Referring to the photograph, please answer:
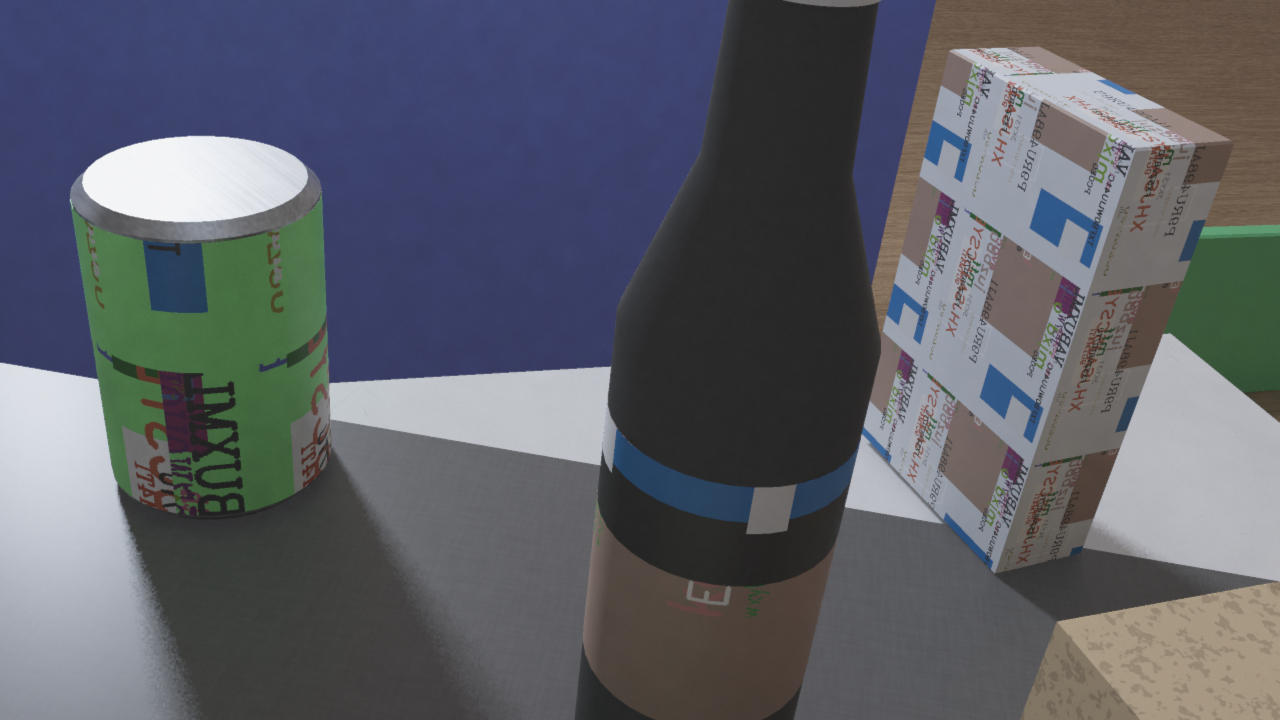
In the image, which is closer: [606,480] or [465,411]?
[606,480]

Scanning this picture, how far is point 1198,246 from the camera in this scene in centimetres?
192.3

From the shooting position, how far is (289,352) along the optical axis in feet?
1.268

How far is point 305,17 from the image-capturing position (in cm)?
71.2

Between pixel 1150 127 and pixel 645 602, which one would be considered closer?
pixel 645 602

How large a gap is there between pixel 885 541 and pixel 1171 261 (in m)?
0.136

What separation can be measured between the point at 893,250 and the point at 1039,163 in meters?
2.170

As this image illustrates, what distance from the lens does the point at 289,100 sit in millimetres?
735

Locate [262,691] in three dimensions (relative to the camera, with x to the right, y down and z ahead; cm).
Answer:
(-10.8, 9.5, 34.6)

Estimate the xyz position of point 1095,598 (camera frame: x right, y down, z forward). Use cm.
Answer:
(15.7, 8.2, 41.8)

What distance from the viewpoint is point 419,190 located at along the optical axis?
0.788m

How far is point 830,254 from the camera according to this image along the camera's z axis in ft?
0.806

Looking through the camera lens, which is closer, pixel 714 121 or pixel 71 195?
pixel 714 121

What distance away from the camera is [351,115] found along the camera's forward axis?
0.750 metres

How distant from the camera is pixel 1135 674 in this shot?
305 mm

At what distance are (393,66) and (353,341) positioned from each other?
19.6cm

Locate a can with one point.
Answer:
(207, 322)

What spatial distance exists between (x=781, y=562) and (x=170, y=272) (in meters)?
0.200
